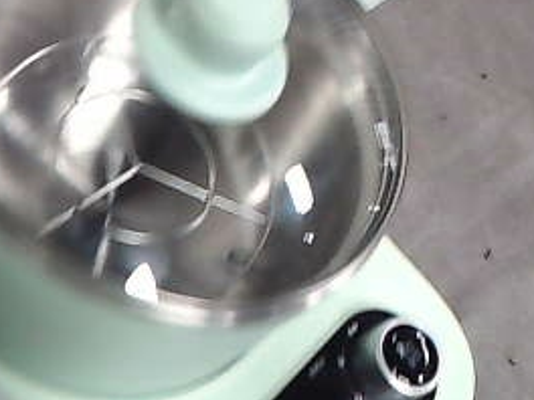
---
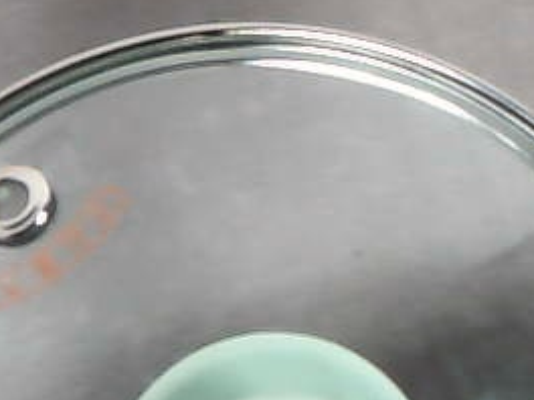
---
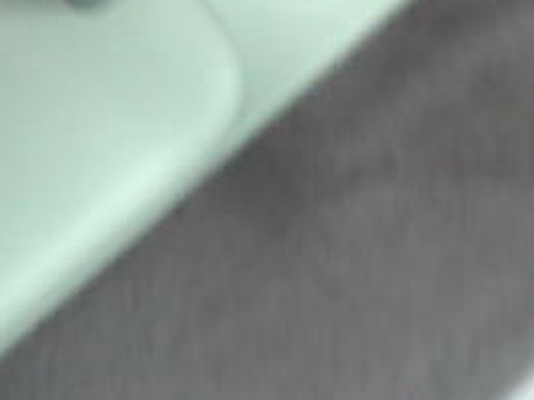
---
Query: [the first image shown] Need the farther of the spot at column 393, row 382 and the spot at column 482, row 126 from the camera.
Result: The farther one is the spot at column 482, row 126.
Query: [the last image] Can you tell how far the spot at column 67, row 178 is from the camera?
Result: Roughly 26.5 centimeters from the viewpoint.
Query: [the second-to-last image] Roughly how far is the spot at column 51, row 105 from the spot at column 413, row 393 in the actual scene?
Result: Estimated: 25.6 centimeters.
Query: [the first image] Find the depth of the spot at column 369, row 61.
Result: The depth is 33.0 centimeters.
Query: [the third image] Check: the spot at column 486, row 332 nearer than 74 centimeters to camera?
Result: yes
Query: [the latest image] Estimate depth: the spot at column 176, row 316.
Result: Approximately 35.3 centimeters.
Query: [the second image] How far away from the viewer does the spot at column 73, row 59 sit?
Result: 17.1 centimeters, roughly.
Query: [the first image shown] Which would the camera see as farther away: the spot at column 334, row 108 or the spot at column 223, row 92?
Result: the spot at column 334, row 108
